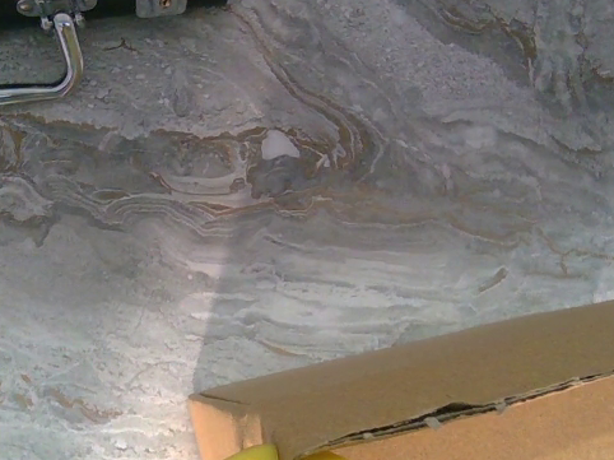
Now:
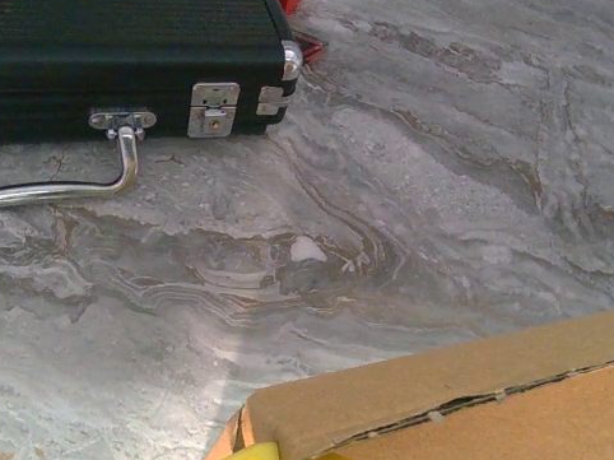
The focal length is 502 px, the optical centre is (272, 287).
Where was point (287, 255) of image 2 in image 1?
[257, 153]
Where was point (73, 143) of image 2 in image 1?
[4, 32]
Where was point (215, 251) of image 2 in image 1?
[180, 155]
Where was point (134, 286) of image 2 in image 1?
[97, 200]
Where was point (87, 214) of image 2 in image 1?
[34, 121]
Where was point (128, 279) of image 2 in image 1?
[89, 194]
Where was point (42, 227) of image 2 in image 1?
out of view
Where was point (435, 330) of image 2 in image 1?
[412, 225]
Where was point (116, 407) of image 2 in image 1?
[94, 328]
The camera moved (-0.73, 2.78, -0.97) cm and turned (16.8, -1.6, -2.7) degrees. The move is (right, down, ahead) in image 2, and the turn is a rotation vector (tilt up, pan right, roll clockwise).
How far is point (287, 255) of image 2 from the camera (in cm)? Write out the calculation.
In image 1: (257, 153)
Lens distortion: small
Without the rotation = (257, 153) rotated by (-16.8, 1.6, 2.7) degrees = (274, 303)
Parallax in y = 303 - 255 = 48 px
Pixels from centre = 303 - 287 = 16 px
Depth = (focal length * move down - pixels from centre * move ahead) / parallax = (502 * 2.78 - 16 * (-0.97)) / 48 = (1395.56 - (-15.52)) / 48 = 1411.08 / 48 = 29.4 cm
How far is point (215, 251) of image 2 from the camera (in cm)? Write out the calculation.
In image 1: (180, 155)
Lens distortion: small
Without the rotation = (180, 155) rotated by (-16.8, 1.6, 2.7) degrees = (200, 302)
Parallax in y = 302 - 251 = 51 px
Pixels from centre = 302 - 287 = 15 px
Depth = (focal length * move down - pixels from centre * move ahead) / parallax = (502 * 2.78 - 15 * (-0.97)) / 51 = (1395.56 - (-14.55)) / 51 = 1410.11 / 51 = 27.6 cm
